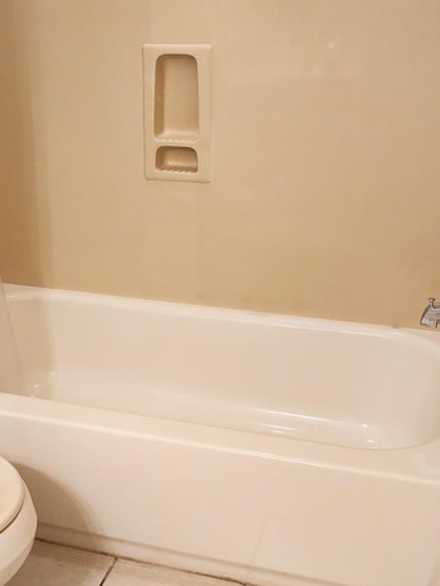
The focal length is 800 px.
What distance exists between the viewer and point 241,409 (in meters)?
2.48

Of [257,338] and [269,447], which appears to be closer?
[269,447]

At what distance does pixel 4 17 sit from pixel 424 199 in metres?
1.38

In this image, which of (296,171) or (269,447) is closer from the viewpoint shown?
(269,447)

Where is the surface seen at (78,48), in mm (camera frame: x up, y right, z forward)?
(747, -431, 2372)

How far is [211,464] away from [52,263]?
1.09 m

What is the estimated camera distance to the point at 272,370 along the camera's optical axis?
2.45 metres

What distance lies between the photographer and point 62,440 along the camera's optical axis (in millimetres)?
1904

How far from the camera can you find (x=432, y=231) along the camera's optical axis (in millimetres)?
2294

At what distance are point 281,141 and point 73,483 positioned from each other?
43.8 inches

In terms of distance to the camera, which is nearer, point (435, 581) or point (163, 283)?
point (435, 581)

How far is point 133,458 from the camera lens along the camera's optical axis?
1.86 m

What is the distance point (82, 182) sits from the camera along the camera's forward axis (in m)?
2.52

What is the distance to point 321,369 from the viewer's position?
95.2 inches

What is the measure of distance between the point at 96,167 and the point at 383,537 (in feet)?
4.53

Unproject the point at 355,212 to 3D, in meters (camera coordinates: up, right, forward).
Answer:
(0.24, 0.39, 2.33)

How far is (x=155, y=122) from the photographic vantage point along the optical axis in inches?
93.8

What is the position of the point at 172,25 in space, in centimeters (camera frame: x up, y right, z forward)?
(78, -14, 228)

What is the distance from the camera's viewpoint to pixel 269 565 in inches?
74.2

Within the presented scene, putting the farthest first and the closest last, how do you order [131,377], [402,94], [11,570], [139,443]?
1. [131,377]
2. [402,94]
3. [139,443]
4. [11,570]

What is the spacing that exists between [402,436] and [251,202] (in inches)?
31.6

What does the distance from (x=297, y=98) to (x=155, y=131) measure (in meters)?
0.44

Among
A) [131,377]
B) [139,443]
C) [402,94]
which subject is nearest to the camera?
[139,443]
